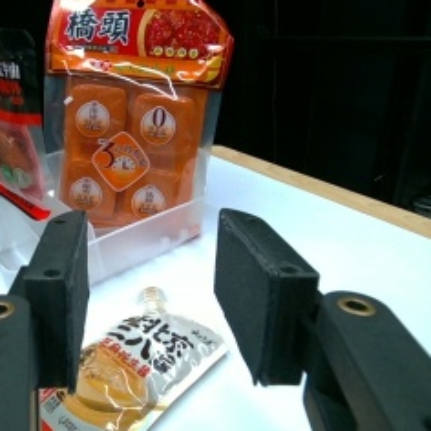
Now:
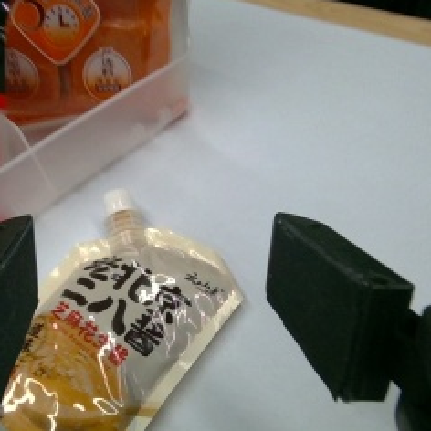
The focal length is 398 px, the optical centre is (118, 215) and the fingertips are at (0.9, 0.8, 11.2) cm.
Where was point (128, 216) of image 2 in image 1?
[155, 291]
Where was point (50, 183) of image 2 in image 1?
[102, 266]
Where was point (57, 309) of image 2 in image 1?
[104, 341]
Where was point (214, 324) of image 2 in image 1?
[207, 362]
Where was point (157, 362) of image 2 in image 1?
[169, 379]
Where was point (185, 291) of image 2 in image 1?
[190, 339]
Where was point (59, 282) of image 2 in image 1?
[105, 329]
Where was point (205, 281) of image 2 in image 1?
[204, 335]
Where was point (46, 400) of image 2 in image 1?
[94, 393]
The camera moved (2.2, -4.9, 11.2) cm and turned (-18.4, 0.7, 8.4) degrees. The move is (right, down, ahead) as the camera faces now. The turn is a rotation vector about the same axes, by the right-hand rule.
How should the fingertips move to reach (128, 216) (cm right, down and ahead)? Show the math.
Same point in image 1: (155, 291)
Lens distortion: small
Corrected for the turn = (155, 291) rotated by (18.4, -0.7, -8.4) degrees = (151, 157)
Parallax in y = 157 - 216 = -59 px
Pixels from centre = 157 - 215 = -58 px
Depth = (focal length * move down - pixels from centre * move ahead) / parallax = (398 * (-4.9) - (-58) * 11.2) / (-59) = (-1950.2 - (-649.6)) / (-59) = -1300.6 / (-59) = 22.0 cm
Right of the camera = (x - centre x) * depth / focal length = (128 - 118) * 22.0 / 398 = 0.6 cm
Down from the camera = (y - centre y) * depth / focal length = (216 - 215) * 22.0 / 398 = 0.1 cm
From the fingertips = (right, down, depth) - fingertips = (0.6, 0.1, 22.0) - (0.9, 0.8, 11.2) = (-0.3, -0.7, 10.8) cm
Is that point where the fingertips would close? no
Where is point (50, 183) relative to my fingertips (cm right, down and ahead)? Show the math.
Same point in image 1: (102, 266)
Lens distortion: small
Corrected for the turn = (102, 266) rotated by (18.4, -0.7, -8.4) degrees = (95, 140)
Parallax in x = 95 - 50 = 45 px
Pixels from centre = 95 - 118 = -23 px
Depth = (focal length * move right - pixels from centre * move ahead) / parallax = (398 * 2.2 - (-23) * 11.2) / 45 = (875.6 - (-257.6)) / 45 = 1133.2 / 45 = 25.2 cm
Right of the camera = (x - centre x) * depth / focal length = (50 - 118) * 25.2 / 398 = -4.3 cm
Down from the camera = (y - centre y) * depth / focal length = (183 - 215) * 25.2 / 398 = -2.0 cm
From the fingertips = (right, down, depth) - fingertips = (-4.3, -2.0, 25.2) - (0.9, 0.8, 11.2) = (-5.2, -2.8, 14.0) cm
Is that point where the fingertips would close? no
